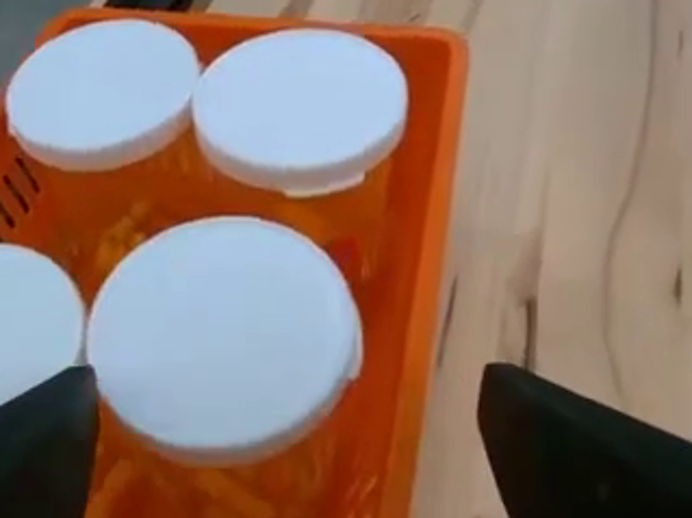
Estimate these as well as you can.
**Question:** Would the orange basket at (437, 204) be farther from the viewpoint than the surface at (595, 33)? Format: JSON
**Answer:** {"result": false}

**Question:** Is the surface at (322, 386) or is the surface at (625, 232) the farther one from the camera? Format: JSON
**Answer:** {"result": "surface at (625, 232)"}

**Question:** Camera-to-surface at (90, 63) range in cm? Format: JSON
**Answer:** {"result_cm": 15.3}

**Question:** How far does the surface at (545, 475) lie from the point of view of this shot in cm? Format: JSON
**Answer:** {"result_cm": 9.1}

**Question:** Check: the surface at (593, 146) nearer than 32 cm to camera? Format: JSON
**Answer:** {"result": true}

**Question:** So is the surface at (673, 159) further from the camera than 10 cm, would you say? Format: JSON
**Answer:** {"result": true}

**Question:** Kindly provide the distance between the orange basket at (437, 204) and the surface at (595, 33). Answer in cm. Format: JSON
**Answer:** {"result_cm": 15.8}

